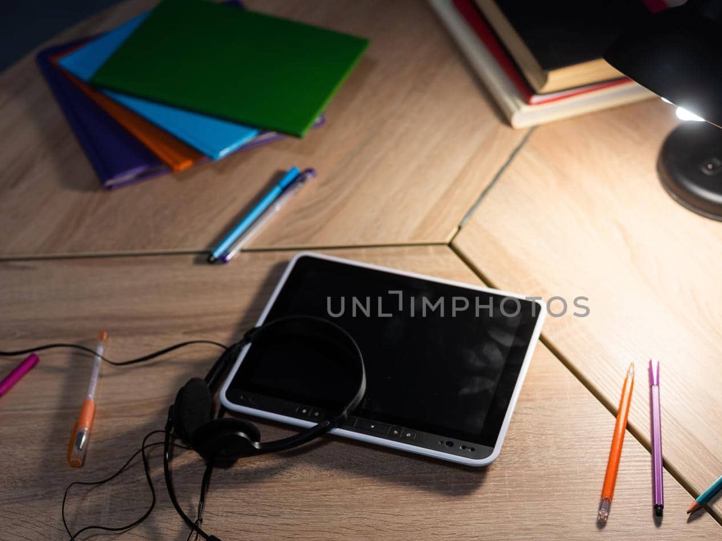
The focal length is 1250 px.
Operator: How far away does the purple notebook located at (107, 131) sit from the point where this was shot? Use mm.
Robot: 1305 millimeters.
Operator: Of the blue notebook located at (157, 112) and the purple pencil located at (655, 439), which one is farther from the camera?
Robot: The blue notebook.
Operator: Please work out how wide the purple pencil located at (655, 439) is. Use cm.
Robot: 0.9 centimeters.
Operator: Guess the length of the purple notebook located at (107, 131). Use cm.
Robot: 30.1 centimeters.
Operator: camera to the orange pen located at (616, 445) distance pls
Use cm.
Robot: 105.8 centimeters.
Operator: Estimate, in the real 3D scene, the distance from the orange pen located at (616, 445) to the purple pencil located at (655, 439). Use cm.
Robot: 3.4 centimeters.
